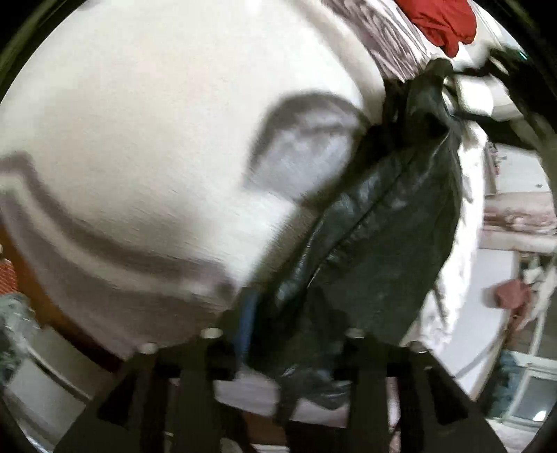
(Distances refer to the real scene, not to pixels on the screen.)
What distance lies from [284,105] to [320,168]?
57mm

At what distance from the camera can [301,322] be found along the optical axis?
0.126 metres

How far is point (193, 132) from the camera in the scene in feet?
0.375

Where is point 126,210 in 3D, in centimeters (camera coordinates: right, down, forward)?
(-8.8, -1.5, 10.1)

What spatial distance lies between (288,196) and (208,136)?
6.8 centimetres

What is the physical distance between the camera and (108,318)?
0.095 m

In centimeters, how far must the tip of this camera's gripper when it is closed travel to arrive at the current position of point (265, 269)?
1.9

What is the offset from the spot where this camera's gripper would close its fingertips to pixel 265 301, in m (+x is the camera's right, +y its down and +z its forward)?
(-0.008, 0.007, 0.003)

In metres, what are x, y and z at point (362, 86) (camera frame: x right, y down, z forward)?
(0.092, -0.163, 0.176)

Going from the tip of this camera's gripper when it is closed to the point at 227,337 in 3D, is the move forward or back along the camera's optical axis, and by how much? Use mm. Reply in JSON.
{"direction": "back", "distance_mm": 53}

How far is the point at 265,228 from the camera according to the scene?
0.462ft

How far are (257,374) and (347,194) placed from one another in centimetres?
15.4

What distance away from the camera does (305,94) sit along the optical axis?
0.485 ft

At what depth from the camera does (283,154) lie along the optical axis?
0.143 metres

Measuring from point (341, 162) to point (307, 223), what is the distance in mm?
62

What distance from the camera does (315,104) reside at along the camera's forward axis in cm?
15.2

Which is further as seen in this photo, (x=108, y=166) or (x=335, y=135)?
(x=335, y=135)

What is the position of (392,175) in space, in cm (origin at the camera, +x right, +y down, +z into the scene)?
(9.0, -4.8, 14.6)

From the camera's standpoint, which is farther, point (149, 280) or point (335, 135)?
point (335, 135)

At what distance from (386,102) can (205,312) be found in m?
0.268

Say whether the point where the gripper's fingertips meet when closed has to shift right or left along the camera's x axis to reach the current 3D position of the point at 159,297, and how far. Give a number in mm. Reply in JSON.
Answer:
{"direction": "left", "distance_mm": 72}

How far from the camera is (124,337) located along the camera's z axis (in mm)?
100

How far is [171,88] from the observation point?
4.06 inches

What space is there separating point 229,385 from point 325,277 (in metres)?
0.115
